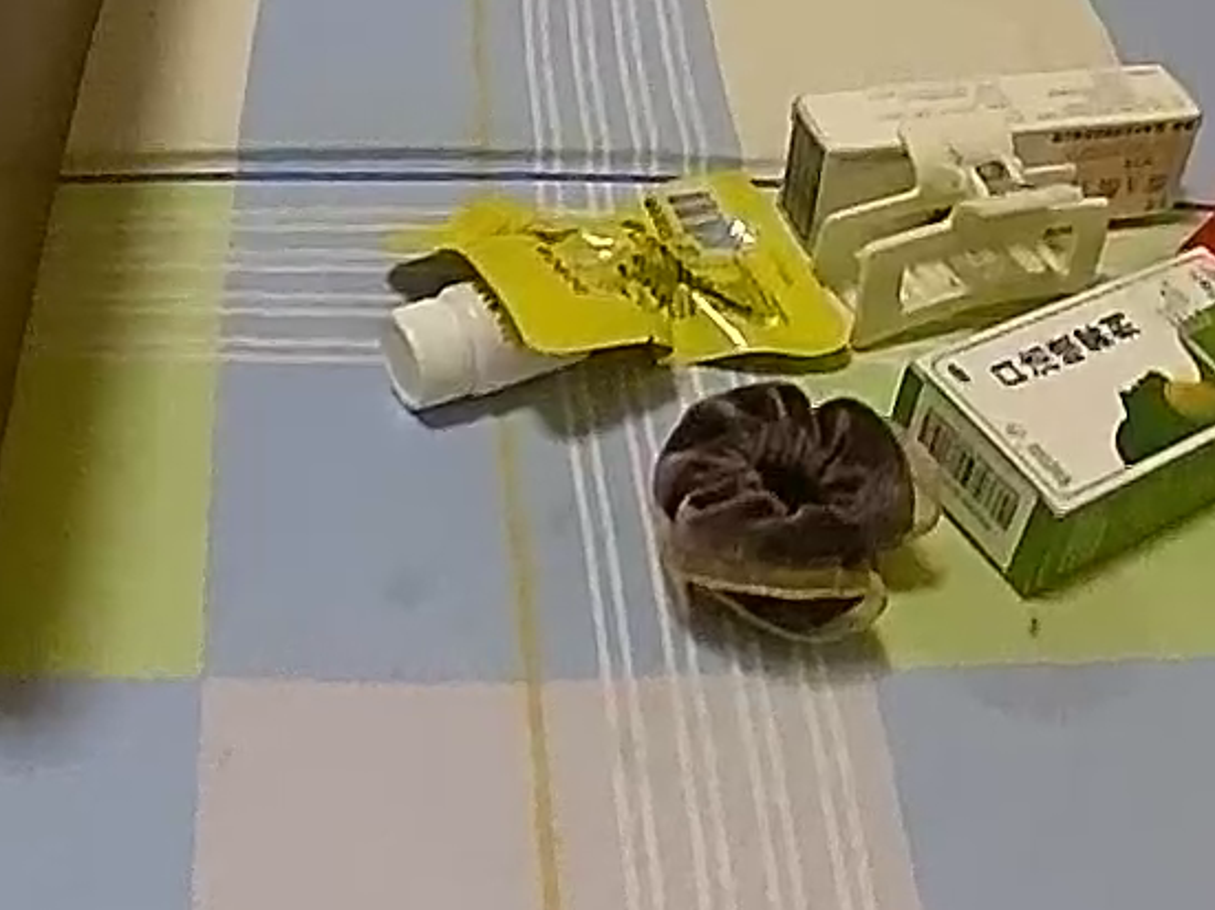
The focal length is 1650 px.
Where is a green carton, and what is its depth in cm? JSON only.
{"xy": [1112, 410], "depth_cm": 37.7}
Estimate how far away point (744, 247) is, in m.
0.44
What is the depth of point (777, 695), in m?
0.36
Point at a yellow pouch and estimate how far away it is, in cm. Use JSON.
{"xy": [605, 289], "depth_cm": 40.2}
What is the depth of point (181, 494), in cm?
37.8
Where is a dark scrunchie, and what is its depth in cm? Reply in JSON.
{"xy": [781, 521], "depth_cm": 34.0}
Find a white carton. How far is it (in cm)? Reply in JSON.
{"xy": [1110, 122], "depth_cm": 43.8}
